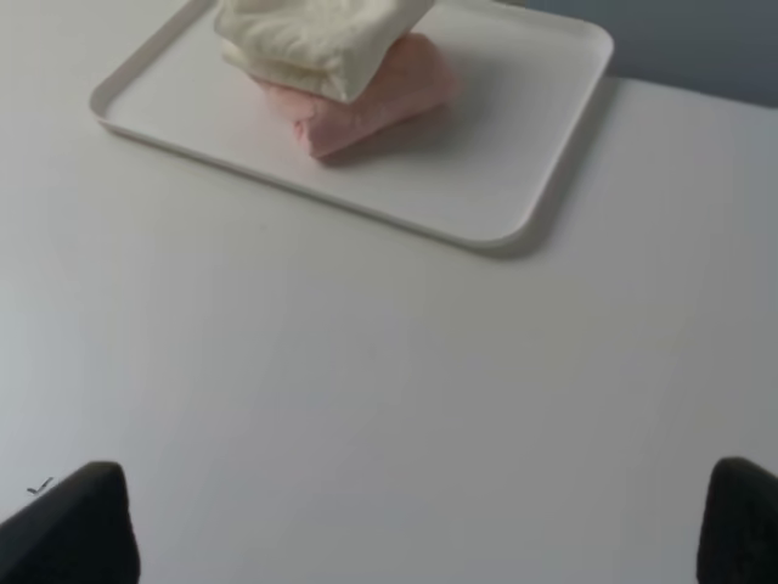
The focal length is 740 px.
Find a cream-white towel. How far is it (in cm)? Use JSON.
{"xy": [322, 48], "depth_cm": 48.5}
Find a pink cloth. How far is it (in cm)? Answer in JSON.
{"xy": [415, 82], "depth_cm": 53.3}
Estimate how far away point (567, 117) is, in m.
0.54
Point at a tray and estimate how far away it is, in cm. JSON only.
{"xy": [460, 173], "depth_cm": 51.8}
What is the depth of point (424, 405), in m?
0.42
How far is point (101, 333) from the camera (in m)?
0.46
